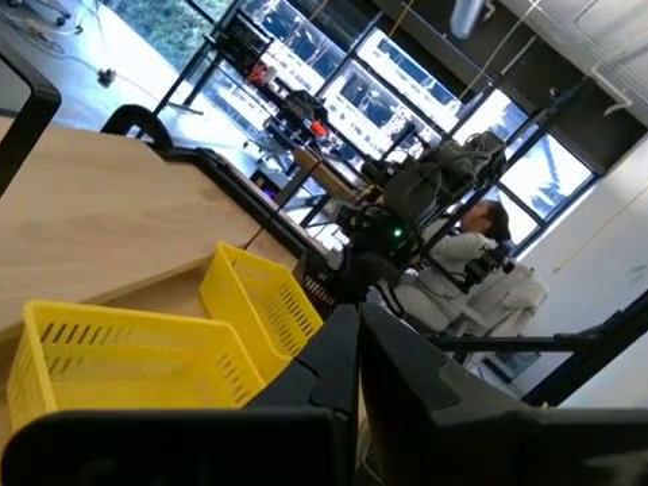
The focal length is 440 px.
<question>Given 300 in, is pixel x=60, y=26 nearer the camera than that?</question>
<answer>yep</answer>
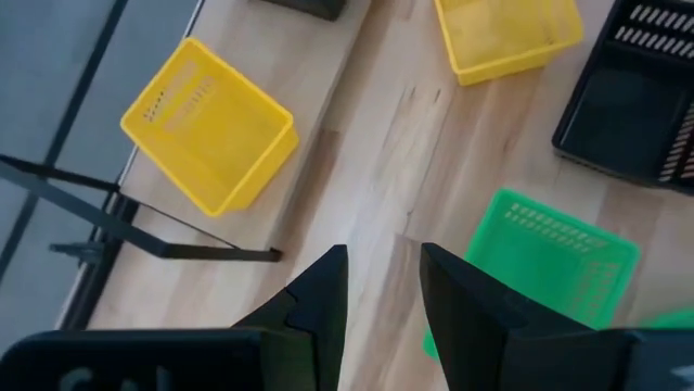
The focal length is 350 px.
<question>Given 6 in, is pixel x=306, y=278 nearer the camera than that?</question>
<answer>yep</answer>
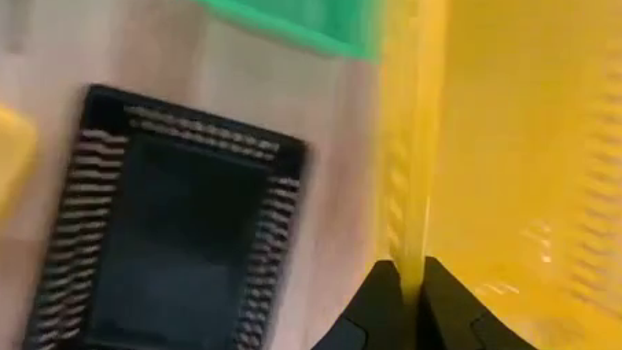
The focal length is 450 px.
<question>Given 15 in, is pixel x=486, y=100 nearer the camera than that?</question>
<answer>yep</answer>
